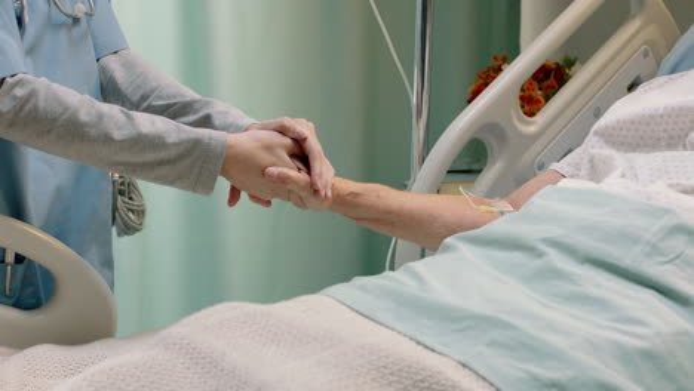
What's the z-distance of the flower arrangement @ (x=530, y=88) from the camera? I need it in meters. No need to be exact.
2.3
